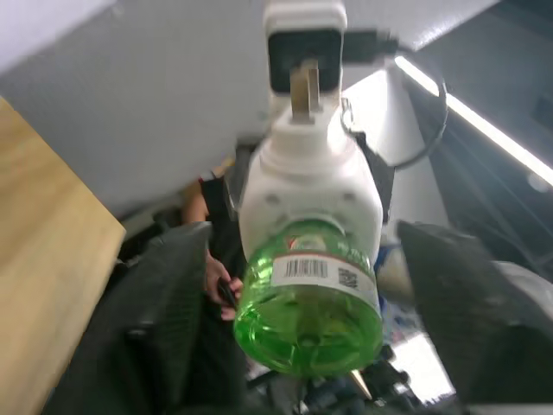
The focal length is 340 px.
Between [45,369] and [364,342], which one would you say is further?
[45,369]

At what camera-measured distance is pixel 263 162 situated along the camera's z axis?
0.12 meters

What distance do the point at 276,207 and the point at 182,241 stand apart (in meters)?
0.04

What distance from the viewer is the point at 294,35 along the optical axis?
7.24 inches

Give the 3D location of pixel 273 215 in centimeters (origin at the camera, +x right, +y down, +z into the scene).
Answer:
(-0.1, 0.3, 11.8)

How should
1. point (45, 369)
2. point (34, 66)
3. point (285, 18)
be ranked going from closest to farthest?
point (285, 18)
point (45, 369)
point (34, 66)

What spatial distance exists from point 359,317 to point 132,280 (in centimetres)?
5.6

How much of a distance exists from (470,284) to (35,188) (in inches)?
18.89

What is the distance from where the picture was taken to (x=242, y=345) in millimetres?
97

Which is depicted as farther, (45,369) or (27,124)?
(27,124)

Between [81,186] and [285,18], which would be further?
[81,186]

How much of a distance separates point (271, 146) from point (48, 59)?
66.8 cm

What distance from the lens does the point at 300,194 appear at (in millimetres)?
115

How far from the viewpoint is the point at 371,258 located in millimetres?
127

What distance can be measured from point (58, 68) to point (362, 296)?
72.2 cm

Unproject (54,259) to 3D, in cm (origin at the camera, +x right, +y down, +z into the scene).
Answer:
(-24.8, 5.9, 37.4)

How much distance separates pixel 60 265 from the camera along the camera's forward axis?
377mm

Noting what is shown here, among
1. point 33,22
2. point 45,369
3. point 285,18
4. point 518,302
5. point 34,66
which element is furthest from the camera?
point 34,66

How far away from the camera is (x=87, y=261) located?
1.402ft

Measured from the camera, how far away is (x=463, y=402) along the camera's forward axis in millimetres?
64

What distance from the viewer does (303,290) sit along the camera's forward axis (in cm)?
8.7

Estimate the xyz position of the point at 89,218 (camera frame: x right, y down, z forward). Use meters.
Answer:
(-0.269, 0.016, 0.483)

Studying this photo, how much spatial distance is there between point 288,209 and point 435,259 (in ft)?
0.17
